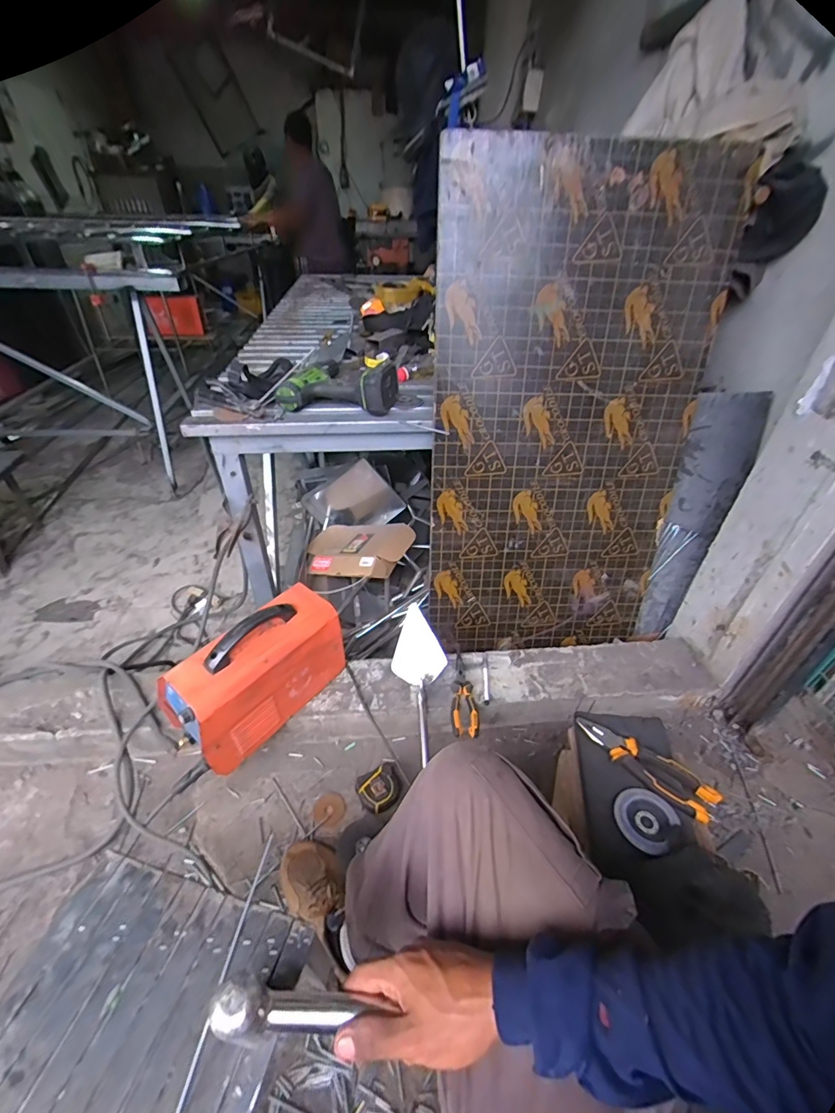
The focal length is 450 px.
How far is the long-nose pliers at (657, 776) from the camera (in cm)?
64.8
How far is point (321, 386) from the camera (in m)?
0.953
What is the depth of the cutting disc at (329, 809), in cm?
90.0
